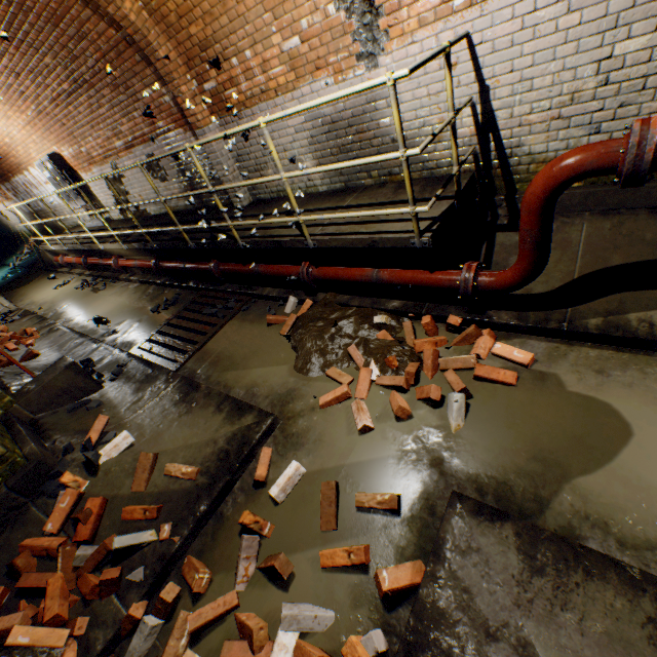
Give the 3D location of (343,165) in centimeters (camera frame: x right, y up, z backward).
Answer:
(13, 143, -289)

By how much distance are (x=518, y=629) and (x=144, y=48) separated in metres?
6.85

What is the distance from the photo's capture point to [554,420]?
2385 mm

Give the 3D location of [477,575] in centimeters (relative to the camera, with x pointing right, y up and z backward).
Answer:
(81, -134, -178)

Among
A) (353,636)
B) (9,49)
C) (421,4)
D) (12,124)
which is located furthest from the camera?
(12,124)

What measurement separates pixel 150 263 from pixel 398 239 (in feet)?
18.9

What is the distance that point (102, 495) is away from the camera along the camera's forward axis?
9.41 ft

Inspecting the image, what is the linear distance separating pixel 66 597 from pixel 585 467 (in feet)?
12.1

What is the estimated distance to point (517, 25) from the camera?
2740 millimetres

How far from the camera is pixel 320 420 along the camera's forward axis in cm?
306

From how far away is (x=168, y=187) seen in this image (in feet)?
22.9

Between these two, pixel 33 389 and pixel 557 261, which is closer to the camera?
pixel 557 261

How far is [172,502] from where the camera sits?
275cm

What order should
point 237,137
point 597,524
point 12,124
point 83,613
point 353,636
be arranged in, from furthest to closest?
1. point 12,124
2. point 237,137
3. point 83,613
4. point 597,524
5. point 353,636

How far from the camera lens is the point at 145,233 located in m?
5.86

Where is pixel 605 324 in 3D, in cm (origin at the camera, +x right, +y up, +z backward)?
(226, 3, -269)

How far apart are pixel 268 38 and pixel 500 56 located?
8.46ft

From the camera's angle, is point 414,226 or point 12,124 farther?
point 12,124

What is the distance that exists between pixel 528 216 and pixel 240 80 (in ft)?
13.5

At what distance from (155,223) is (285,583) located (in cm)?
738

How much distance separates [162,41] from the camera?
439 centimetres

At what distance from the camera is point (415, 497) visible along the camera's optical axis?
2307 millimetres

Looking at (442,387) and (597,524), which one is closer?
(597,524)
